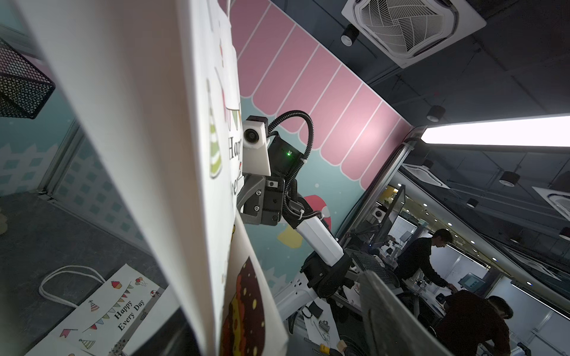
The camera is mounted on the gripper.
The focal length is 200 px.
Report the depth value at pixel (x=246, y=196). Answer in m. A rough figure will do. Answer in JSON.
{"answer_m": 0.26}

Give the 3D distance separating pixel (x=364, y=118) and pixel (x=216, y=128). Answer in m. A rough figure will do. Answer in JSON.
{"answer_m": 0.77}

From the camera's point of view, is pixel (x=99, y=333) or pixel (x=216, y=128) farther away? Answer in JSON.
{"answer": "pixel (x=99, y=333)"}

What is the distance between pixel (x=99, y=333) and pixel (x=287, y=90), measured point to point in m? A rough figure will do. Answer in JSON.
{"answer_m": 0.79}

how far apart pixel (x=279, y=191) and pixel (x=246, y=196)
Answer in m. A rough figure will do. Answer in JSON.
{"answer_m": 0.05}

